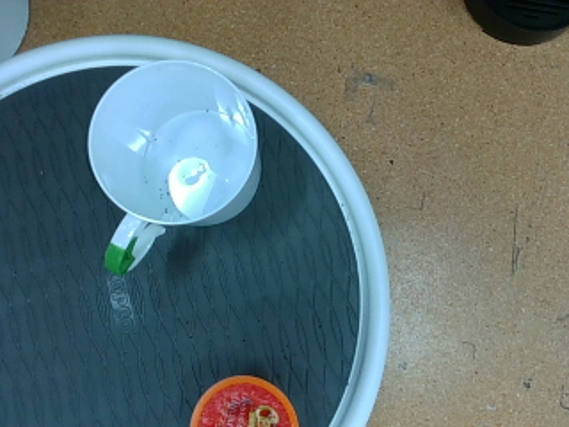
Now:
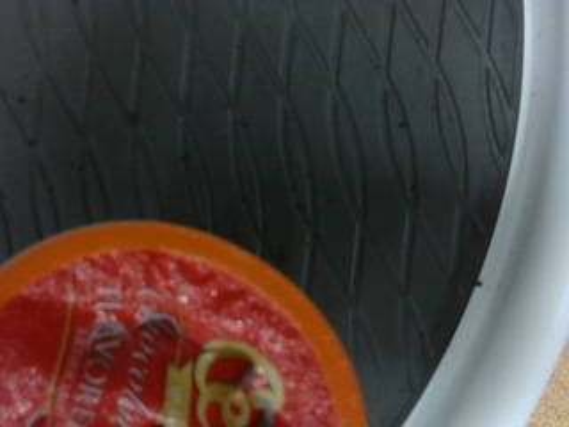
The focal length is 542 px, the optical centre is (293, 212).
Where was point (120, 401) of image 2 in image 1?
[237, 421]
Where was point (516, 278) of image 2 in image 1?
[358, 382]
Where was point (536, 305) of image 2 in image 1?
[362, 391]
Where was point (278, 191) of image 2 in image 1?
[277, 352]
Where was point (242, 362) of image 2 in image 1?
[268, 410]
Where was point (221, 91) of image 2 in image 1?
[256, 317]
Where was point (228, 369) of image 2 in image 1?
[264, 412]
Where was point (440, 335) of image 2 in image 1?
[335, 403]
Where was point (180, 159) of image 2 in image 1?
[242, 341]
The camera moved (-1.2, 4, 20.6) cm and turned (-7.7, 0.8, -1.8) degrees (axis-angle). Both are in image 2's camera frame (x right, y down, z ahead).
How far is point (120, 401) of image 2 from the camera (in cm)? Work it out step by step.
Same point in image 1: (237, 421)
Lens distortion: small
Corrected for the turn = (237, 421) rotated by (7.7, -0.8, 1.8) degrees = (227, 339)
Disparity in x = 227 - 120 = 107 px
Pixels from centre = 227 - 293 = -66 px
Depth = (focal length * move right - pixels from centre * move ahead) / disparity = (542 * (-1.2) - (-66) * 20.6) / 107 = (-650.4 - (-1359.6)) / 107 = 709.2 / 107 = 6.6 cm
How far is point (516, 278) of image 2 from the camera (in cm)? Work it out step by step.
Same point in image 1: (358, 382)
Lens distortion: small
Corrected for the turn = (358, 382) rotated by (7.7, -0.8, 1.8) degrees = (344, 306)
Disparity in x = 344 - 516 = -172 px
Pixels from centre = 344 - 293 = 51 px
Depth = (focal length * move right - pixels from centre * move ahead) / disparity = (542 * (-1.2) - 51 * 20.6) / (-172) = (-650.4 - 1050.6) / (-172) = -1701 / (-172) = 9.9 cm
